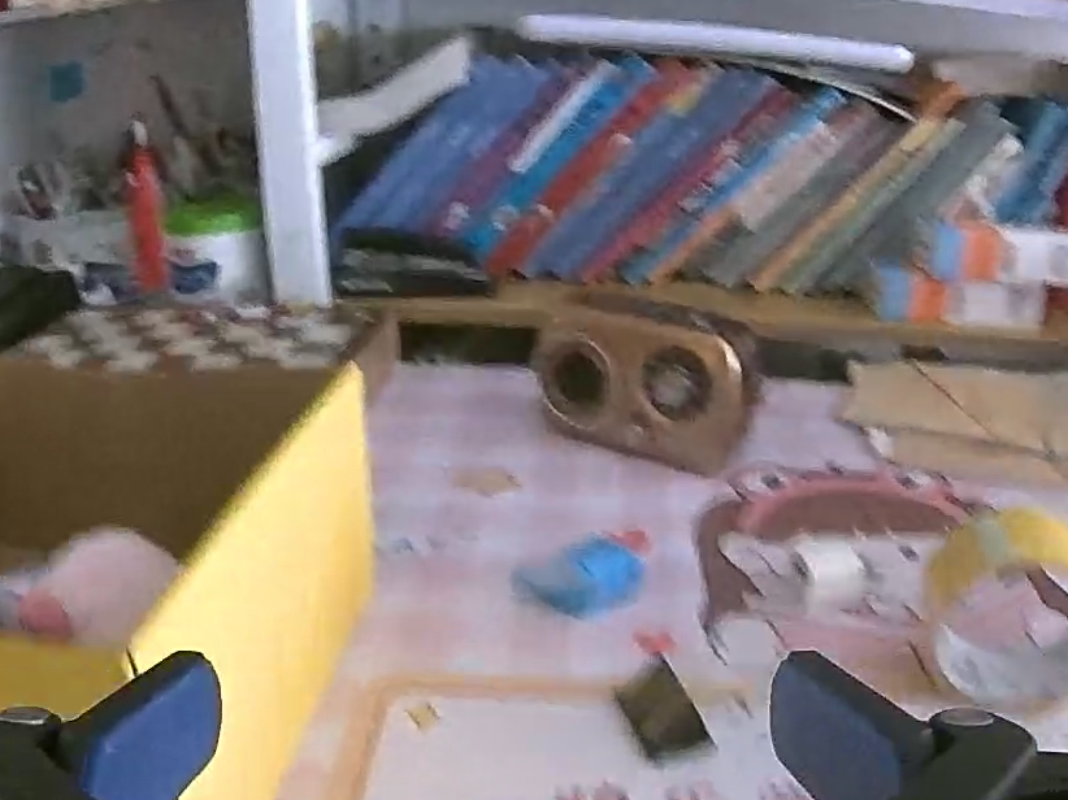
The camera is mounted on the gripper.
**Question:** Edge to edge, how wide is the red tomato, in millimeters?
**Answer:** No red tomato in view, so I can't say.

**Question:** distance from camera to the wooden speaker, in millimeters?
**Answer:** Looks like 576 mm.

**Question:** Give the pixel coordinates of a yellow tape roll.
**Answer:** (1027, 613)

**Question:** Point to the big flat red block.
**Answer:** This photo doesn't show any big flat red block.

